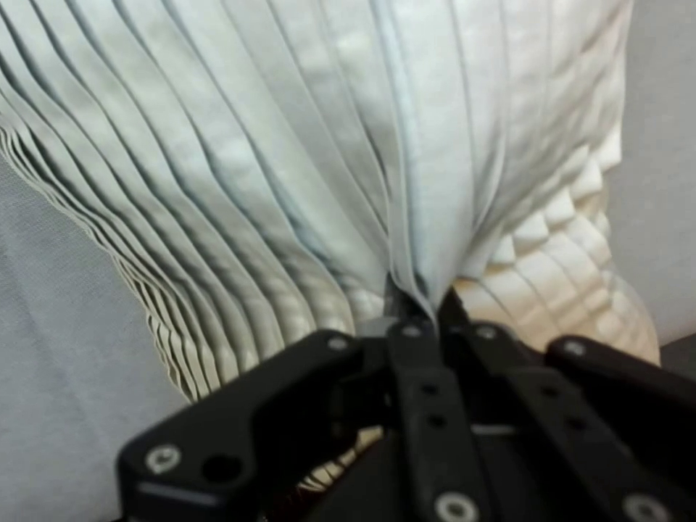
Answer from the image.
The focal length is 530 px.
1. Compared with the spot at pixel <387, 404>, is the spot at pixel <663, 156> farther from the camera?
Yep
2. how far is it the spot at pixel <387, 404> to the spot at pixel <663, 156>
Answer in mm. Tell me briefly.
roughly 343 mm
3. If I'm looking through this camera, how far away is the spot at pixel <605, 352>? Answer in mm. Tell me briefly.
Estimated at 122 mm.
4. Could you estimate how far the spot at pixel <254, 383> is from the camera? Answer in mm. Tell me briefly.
Looks like 105 mm.
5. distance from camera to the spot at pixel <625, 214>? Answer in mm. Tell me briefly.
The spot at pixel <625, 214> sits about 394 mm away.
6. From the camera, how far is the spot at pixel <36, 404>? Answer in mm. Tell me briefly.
Looks like 397 mm.
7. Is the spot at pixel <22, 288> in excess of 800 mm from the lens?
Nope
